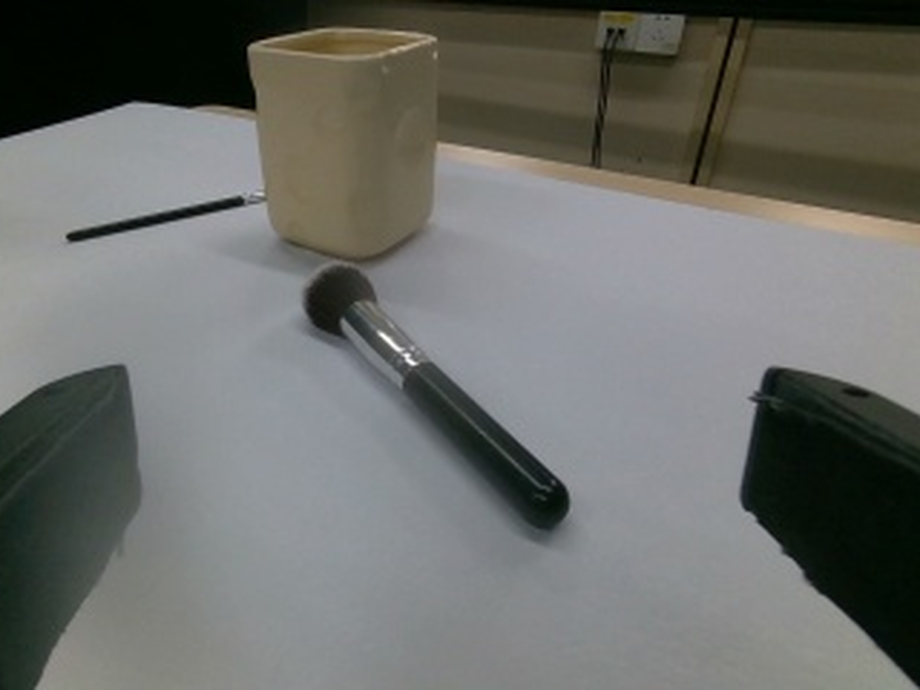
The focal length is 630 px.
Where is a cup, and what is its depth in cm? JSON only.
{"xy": [343, 79], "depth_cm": 29.4}
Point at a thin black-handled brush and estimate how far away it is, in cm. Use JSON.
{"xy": [343, 303], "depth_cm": 28.4}
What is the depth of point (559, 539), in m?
0.196
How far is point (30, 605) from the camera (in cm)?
6.4
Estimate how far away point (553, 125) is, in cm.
150.5
